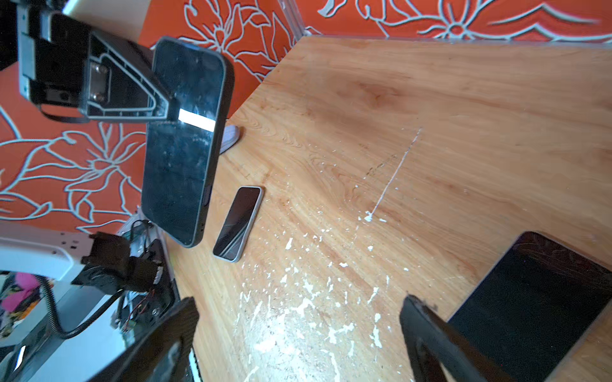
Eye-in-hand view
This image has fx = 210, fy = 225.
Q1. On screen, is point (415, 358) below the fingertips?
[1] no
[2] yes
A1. 2

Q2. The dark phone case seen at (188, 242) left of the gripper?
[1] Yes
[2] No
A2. 1

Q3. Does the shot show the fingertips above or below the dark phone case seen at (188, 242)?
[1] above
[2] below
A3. 2

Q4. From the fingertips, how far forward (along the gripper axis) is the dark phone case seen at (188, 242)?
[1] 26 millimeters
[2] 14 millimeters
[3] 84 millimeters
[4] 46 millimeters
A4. 3

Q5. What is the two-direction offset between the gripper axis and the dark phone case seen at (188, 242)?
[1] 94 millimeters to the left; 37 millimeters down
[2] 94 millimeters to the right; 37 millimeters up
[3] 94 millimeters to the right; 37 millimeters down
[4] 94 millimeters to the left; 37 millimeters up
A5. 1

